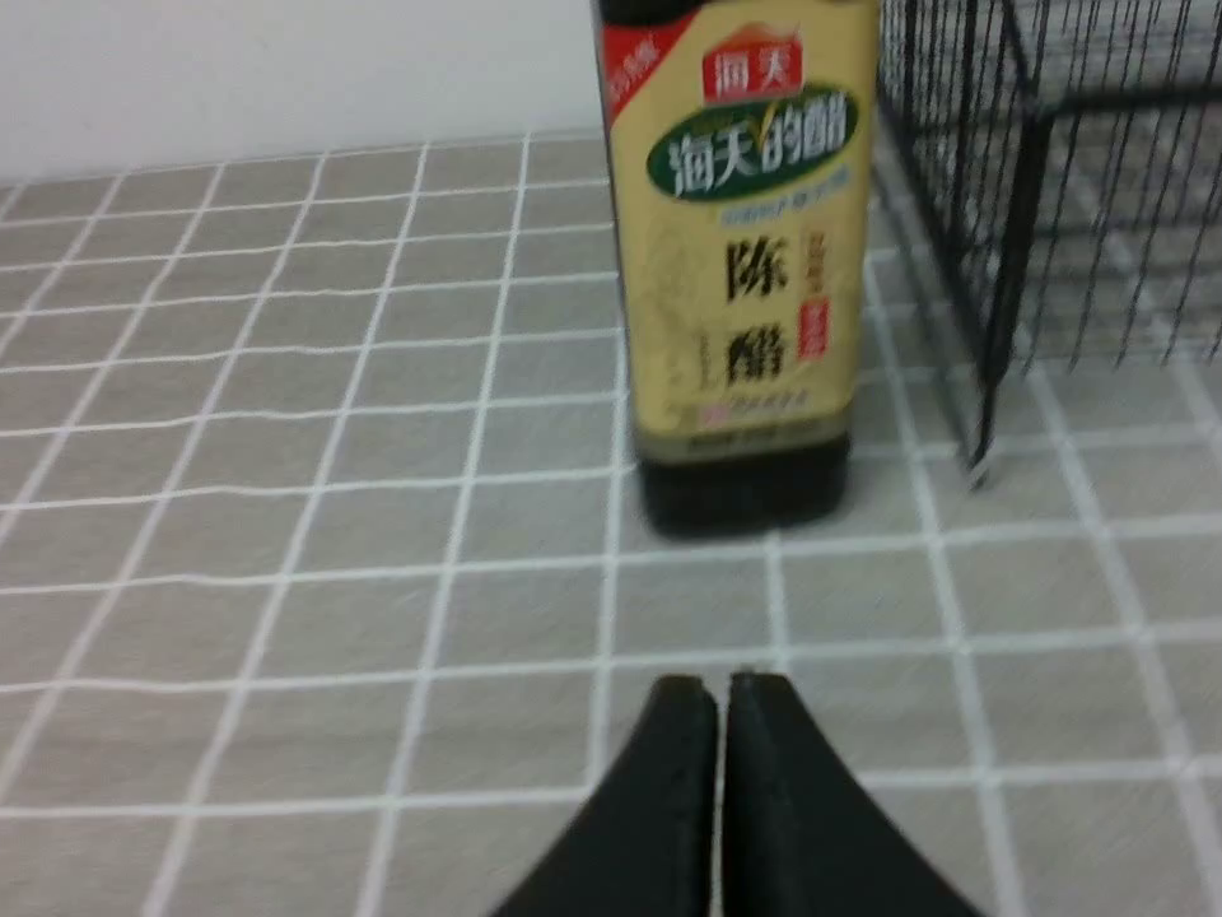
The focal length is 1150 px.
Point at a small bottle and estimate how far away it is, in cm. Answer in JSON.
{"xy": [733, 74], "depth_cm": 25.4}
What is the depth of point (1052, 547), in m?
0.342
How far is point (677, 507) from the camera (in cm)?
33.7
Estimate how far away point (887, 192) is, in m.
0.506
